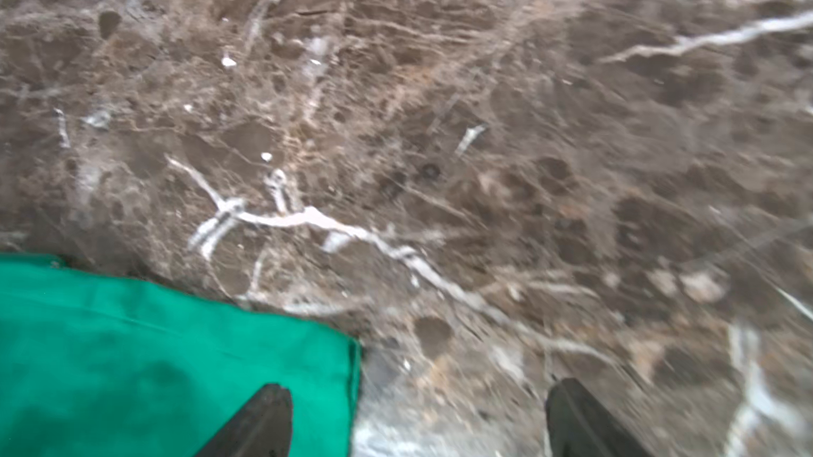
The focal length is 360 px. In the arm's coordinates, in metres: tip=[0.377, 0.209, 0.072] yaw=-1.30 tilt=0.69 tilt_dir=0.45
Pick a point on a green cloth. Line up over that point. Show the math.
Green cloth: at (78, 378)
Spot straight below the gripper: (440, 355)
Gap right in the image ≈ -0.156 m
Gap up in the image ≈ -0.012 m
Image right, in the arm's axes = (cos(yaw), sin(yaw)) = (cos(-1.30), sin(-1.30)) = (0.267, -0.964)
Image up, in the arm's axes = (-sin(yaw), cos(yaw)) = (0.964, 0.267)
Move = gap right × image right + gap up × image up = -0.156 × (0.267, -0.964) + (-0.012) × (0.964, 0.267) = (-0.053, 0.147) m
New position = tip + move = (0.377, 0.209) + (-0.053, 0.147) = (0.324, 0.356) m
Distance to move = √((-0.053)² + 0.147²) = 0.156 m
Lined up already (within 0.02 m)? 0.156 ≥ 0.02, so no
